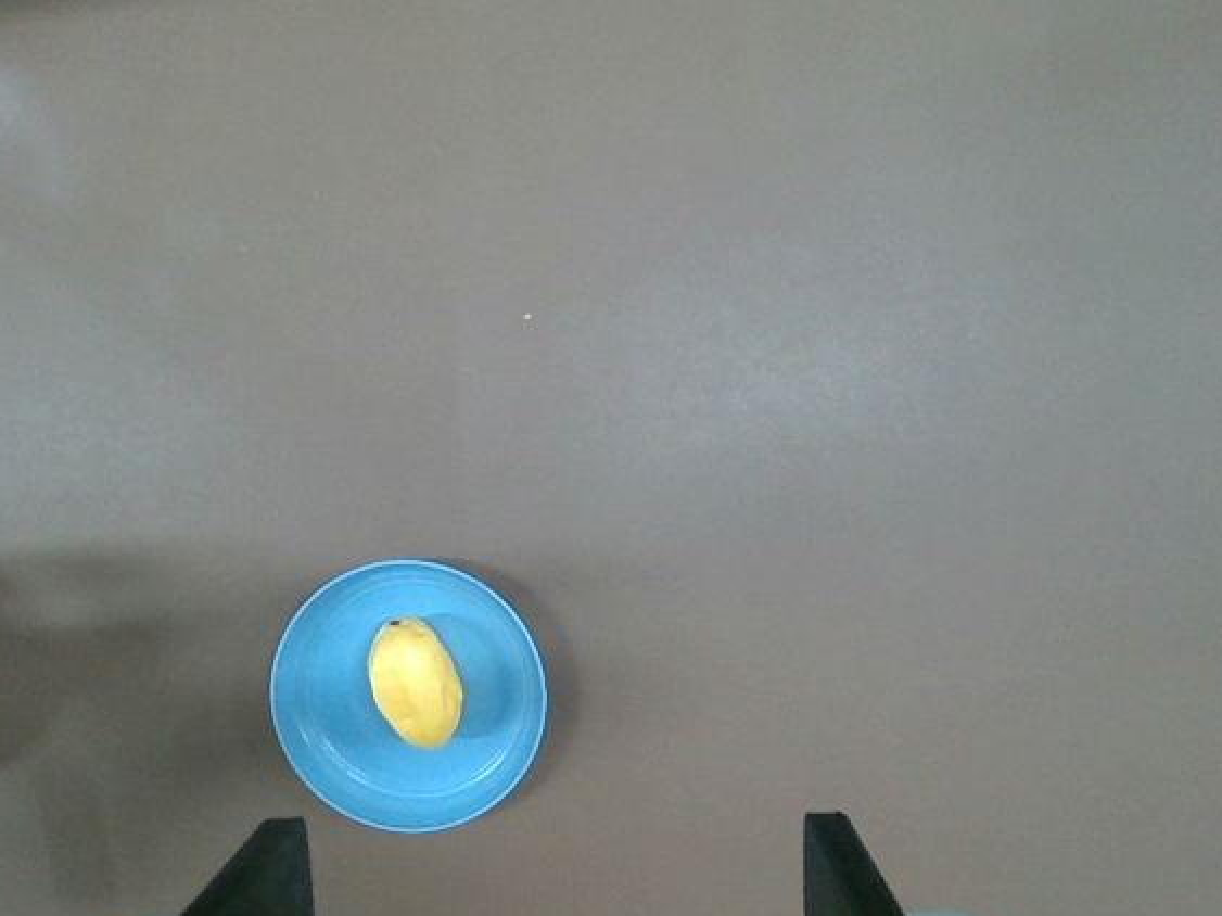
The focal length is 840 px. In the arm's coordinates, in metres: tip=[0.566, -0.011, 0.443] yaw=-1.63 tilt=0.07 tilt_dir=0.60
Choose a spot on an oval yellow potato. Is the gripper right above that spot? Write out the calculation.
Oval yellow potato: pixel (417, 689)
Going straight down, the gripper lands at: (617, 568)
Error right in the picture ≈ -0.129 m
Error up in the picture ≈ -0.071 m
Picture right, in the arm's axes = (cos(yaw), sin(yaw)) = (cos(-1.63), sin(-1.63)) = (-0.059, -0.998)
Picture up, in the arm's axes = (-sin(yaw), cos(yaw)) = (0.998, -0.059)
Move = error right · picture right + error up · picture up = -0.129 · (-0.059, -0.998) + (-0.071) · (0.998, -0.059) = (-0.063, 0.133) m
New position = tip + move = (0.566, -0.011) + (-0.063, 0.133) = (0.503, 0.122) m
Distance to move = √((-0.063)² + 0.133²) = 0.147 m
Lined up (within 0.02 m)? 0.147 ≥ 0.02, so no
